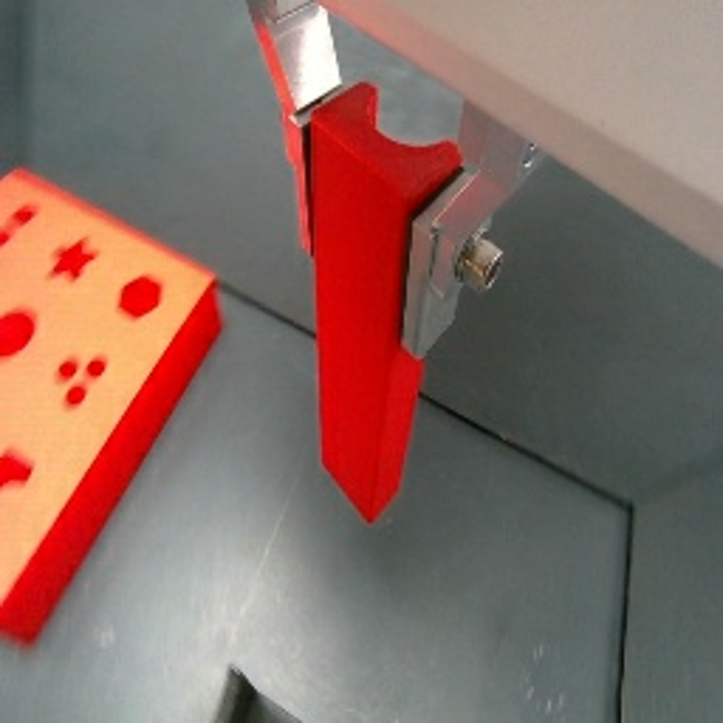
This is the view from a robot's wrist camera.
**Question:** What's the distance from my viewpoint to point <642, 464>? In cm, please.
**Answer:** 33.9 cm or so.

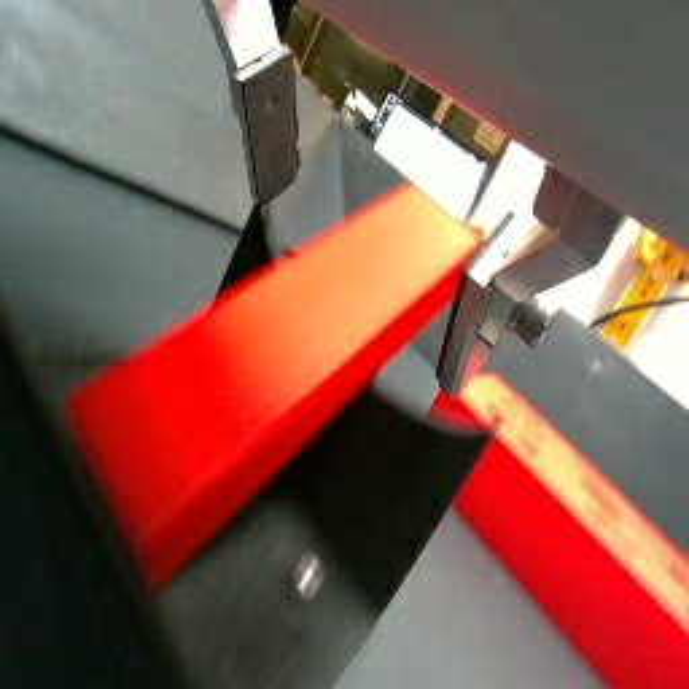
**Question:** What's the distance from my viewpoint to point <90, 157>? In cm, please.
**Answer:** 29.0 cm or so.

